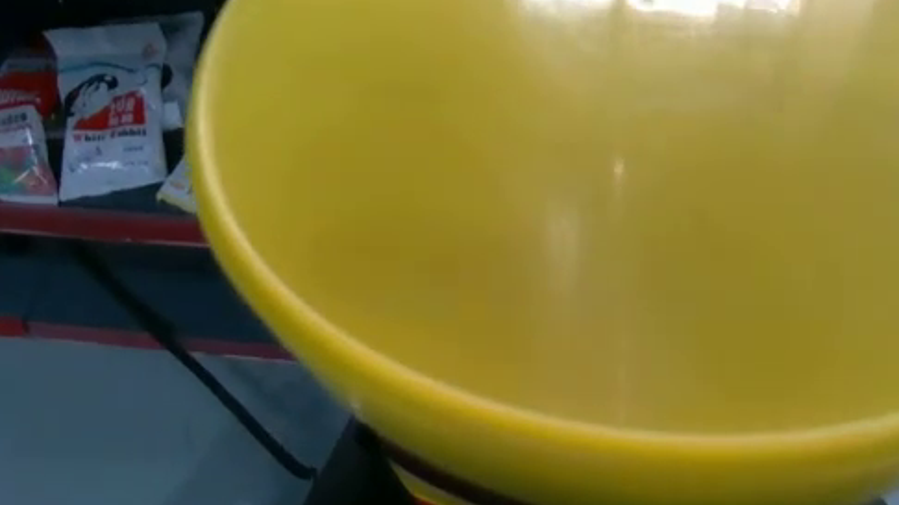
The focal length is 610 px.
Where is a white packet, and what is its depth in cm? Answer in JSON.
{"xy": [108, 56], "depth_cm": 76.1}
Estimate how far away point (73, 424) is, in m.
1.151
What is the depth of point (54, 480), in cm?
112.4
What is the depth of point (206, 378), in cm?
115.9
